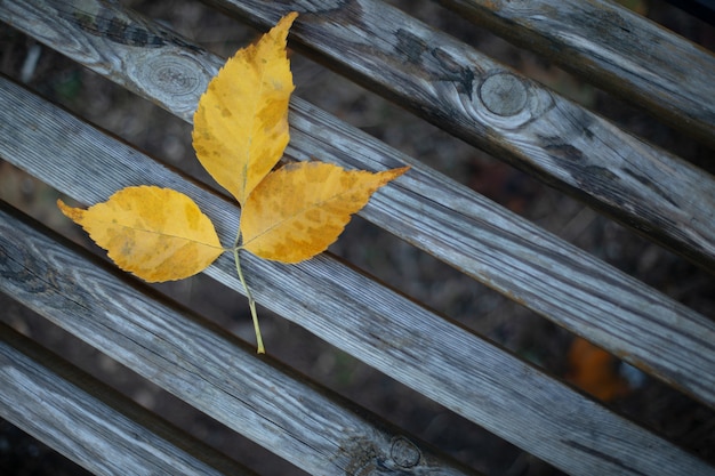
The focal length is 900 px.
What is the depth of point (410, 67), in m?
0.470
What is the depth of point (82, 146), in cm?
48.5
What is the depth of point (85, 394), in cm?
49.2
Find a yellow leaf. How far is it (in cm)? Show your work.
Location: (246, 113)
Endpoints: (223, 186), (287, 15)
Size in pixels = sqrt((287 - 223)^2 + (186 - 15)^2) = 183 px
True size ≈ 8.9 cm
Depth = focal length * true size / size in pixels = 900 * 8.9 / 183 = 43.8 cm
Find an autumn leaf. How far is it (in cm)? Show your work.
Location: (246, 174)
Endpoints: (119, 266), (287, 143)
Size in pixels = sqrt((287 - 119)^2 + (266 - 143)^2) = 208 px
True size ≈ 10.3 cm
Depth = focal length * true size / size in pixels = 900 * 10.3 / 208 = 44.6 cm
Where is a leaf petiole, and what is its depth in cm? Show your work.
Location: (249, 298)
Endpoints: (237, 236), (263, 353)
Size in pixels = sqrt((263 - 237)^2 + (353 - 236)^2) = 120 px
True size ≈ 6.3 cm
Depth = focal length * true size / size in pixels = 900 * 6.3 / 120 = 47.2 cm
